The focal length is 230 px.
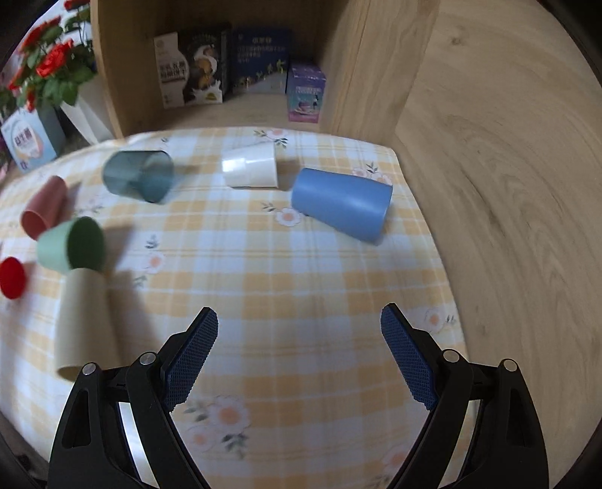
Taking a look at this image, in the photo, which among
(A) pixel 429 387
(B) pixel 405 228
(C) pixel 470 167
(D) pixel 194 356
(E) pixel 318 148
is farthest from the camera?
(E) pixel 318 148

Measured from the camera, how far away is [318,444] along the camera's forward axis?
0.153 m

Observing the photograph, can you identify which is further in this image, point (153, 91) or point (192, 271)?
point (153, 91)

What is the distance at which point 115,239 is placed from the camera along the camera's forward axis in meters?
0.233

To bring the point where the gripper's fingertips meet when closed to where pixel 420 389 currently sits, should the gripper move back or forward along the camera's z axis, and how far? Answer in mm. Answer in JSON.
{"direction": "back", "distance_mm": 63}

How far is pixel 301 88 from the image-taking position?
39.2 centimetres

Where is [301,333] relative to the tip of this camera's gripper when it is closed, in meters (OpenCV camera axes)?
(0.003, 0.042, 0.080)

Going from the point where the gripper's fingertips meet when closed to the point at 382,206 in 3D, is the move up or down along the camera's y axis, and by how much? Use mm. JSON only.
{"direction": "up", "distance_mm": 81}

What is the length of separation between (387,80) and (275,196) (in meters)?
0.280

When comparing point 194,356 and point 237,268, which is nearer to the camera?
point 194,356

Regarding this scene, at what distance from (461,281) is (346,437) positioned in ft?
0.733

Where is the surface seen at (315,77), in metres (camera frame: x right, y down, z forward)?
(0.036, -0.348, 0.375)

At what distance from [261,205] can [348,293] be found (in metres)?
0.149

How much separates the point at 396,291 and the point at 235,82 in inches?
24.89

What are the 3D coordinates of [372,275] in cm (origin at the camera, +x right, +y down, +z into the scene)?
(8.5, 2.8, 25.2)

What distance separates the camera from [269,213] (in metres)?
0.281

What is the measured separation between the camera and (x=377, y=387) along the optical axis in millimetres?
186

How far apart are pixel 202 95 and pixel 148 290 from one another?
514 millimetres

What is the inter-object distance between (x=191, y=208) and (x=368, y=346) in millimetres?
260

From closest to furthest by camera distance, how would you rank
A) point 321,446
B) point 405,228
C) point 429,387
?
point 429,387 → point 321,446 → point 405,228

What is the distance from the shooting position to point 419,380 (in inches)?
2.68

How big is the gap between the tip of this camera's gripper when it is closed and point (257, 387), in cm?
10.3

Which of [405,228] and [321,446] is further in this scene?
[405,228]

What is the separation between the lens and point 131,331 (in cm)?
18.2

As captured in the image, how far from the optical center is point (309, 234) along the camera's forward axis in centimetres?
27.1

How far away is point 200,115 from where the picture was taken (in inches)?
17.77

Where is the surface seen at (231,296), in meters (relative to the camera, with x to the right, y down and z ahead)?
(-0.064, 0.045, 0.220)
